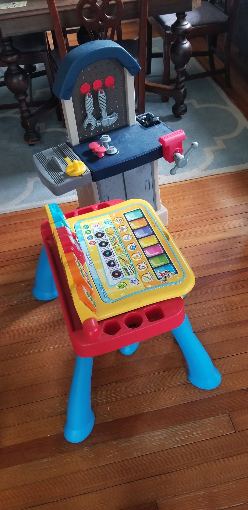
Give me the range from the camera to the toy workbench @ (107, 132).
A: 390 centimetres B: 153 centimetres C: 245 centimetres D: 96 centimetres
=> C
how wide would u say the turned wooden leg @ (179, 61) is
A: 6 centimetres B: 4 centimetres C: 9 centimetres
=> C
Give your best guess for how wide the toy workbench @ (107, 132) is.
A: 30 centimetres B: 123 centimetres C: 15 centimetres D: 60 centimetres
=> D
quick check: the blue workbench top @ (128, 148) or the turned wooden leg @ (179, 61) closer to cam?
A: the blue workbench top B: the turned wooden leg
=> A
